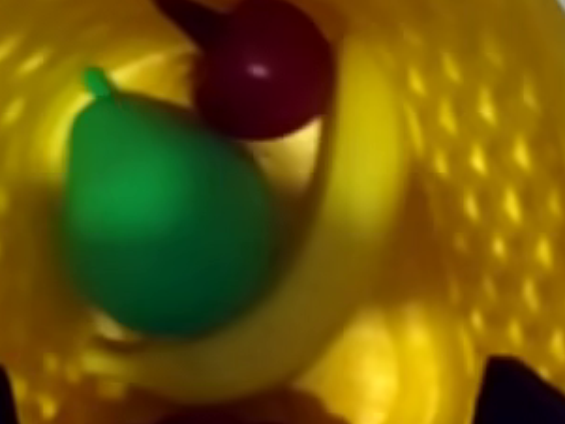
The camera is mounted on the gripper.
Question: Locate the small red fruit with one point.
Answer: 267,66

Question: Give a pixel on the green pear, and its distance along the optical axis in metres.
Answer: 164,218, 0.20 meters

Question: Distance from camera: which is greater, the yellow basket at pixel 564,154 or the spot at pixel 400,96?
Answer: The spot at pixel 400,96 lies farther out.

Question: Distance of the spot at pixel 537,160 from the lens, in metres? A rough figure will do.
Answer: 0.19 meters, roughly.

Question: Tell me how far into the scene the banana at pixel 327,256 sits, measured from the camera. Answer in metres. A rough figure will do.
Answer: Maybe 0.23 meters.

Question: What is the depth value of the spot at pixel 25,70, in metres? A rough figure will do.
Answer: It's roughly 0.21 meters from the lens.

